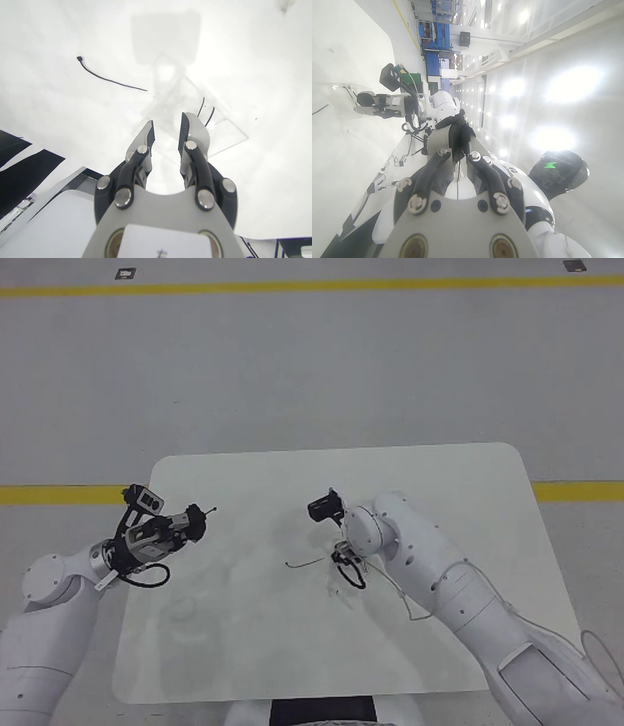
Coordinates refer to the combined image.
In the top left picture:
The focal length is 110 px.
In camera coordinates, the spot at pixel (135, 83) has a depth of 14.2 centimetres.
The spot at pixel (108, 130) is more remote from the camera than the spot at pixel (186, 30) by 9.5 centimetres.
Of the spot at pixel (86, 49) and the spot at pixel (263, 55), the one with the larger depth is the spot at pixel (86, 49).
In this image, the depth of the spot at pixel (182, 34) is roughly 10.7 centimetres.
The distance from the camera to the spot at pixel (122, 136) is 20.3 centimetres.
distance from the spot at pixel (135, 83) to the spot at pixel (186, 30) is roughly 8.1 centimetres
